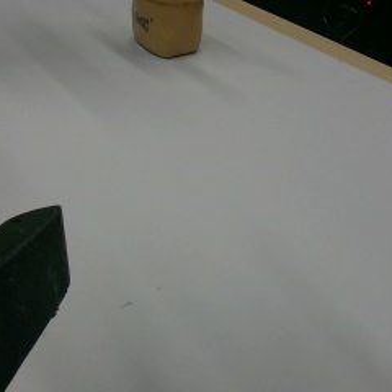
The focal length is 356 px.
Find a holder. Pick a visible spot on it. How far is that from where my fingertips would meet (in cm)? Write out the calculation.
Where the fingertips would meet: pixel (236, 222), depth ≈ 11.2 cm
Holder: pixel (167, 25), depth ≈ 36.5 cm
Ahead = object depth − fingertip depth = 36.5 − 11.2 = 25.3 cm
Right of the fingertips ≈ -5.0 cm
Down from the fingertips ≈ -18.5 cm
Straight-line distance = √(ahead² + right² + down²) = √(25.3² + (-5.0)² + (-18.5)²) = 31.7 cm
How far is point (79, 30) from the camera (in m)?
0.427
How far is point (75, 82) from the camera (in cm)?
34.0
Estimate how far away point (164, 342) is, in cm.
17.1
